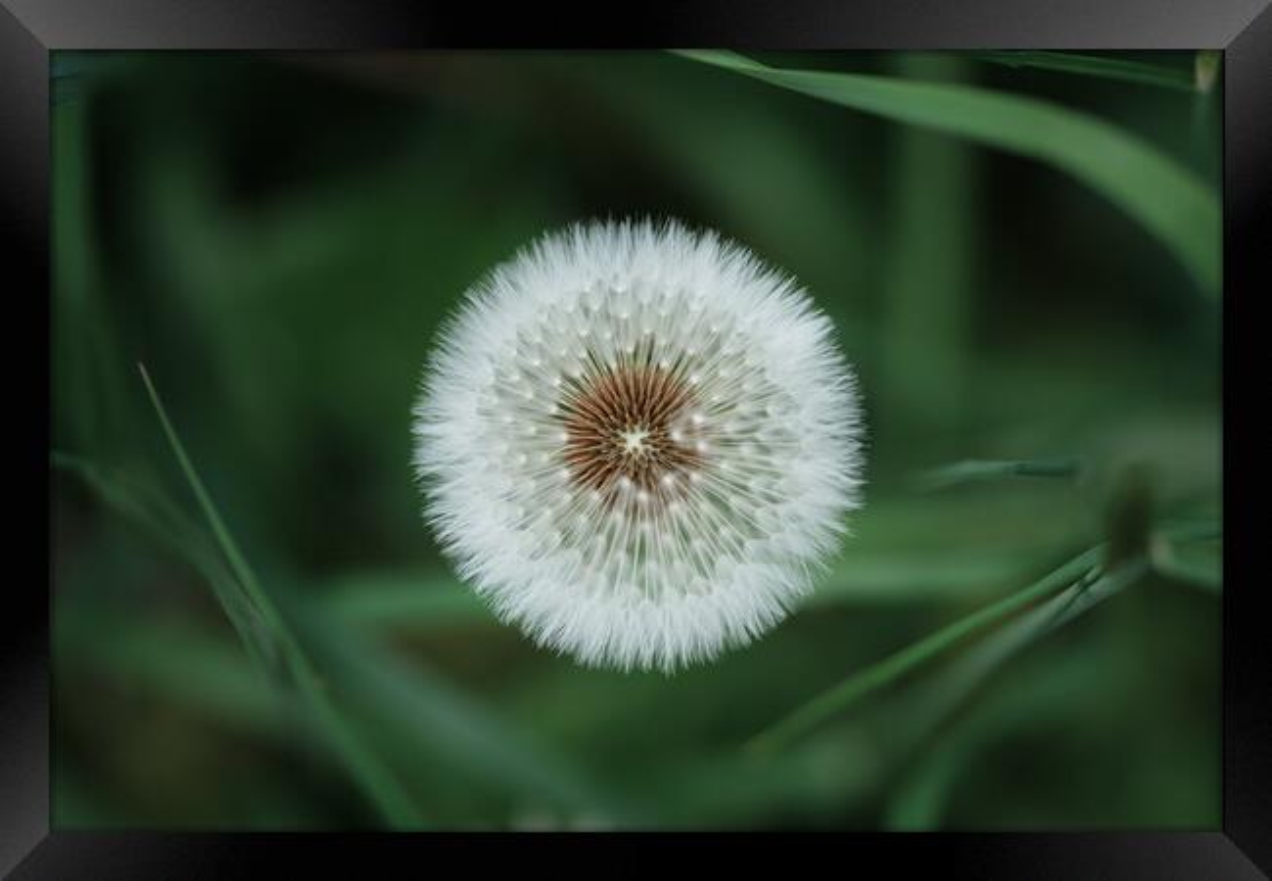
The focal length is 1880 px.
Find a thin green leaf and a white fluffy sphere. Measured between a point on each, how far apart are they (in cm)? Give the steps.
Thin green leaf: pixel (1032, 138), depth ≈ 20.0 cm
White fluffy sphere: pixel (636, 445), depth ≈ 19.2 cm
Offset across the image ≈ 5.3 cm
Depth offset = 20.0 - 19.2 = 0.8 cm
Distance = √(offset across the image² + depth offset²) = √(5.3² + 0.8²) = 5.4 cm
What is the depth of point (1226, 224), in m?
0.197
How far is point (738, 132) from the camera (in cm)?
20.5
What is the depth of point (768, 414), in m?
0.190
